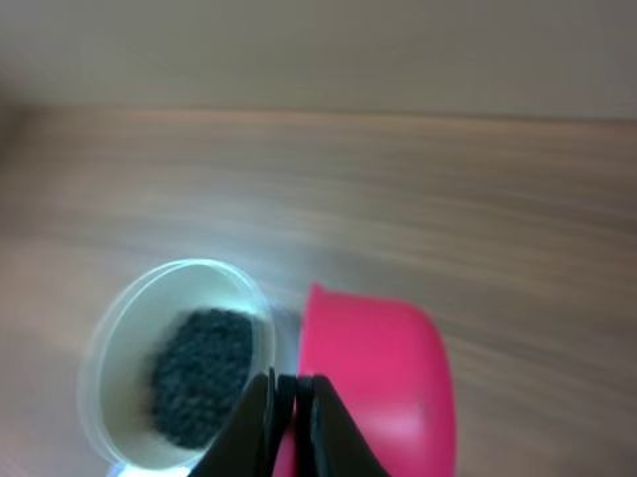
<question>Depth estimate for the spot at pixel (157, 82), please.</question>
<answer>approx. 0.596 m</answer>
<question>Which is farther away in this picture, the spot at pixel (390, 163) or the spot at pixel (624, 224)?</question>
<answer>the spot at pixel (390, 163)</answer>
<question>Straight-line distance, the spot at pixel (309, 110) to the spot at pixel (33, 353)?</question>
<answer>approx. 0.468 m</answer>
